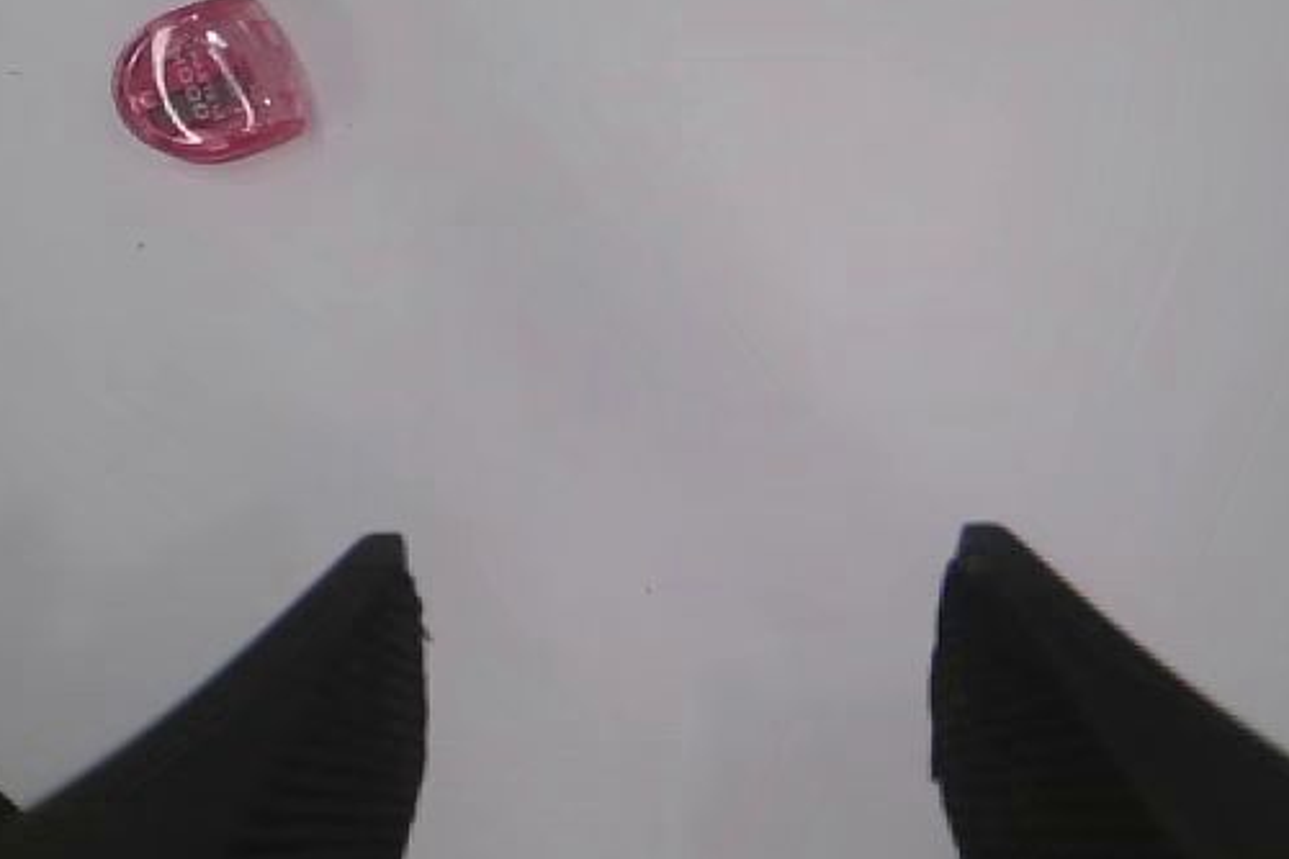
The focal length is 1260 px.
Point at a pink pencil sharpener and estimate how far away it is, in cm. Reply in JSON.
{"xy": [209, 81], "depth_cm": 30.5}
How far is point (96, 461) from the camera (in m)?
0.32
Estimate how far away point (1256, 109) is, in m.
0.36
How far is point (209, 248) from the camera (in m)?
0.32
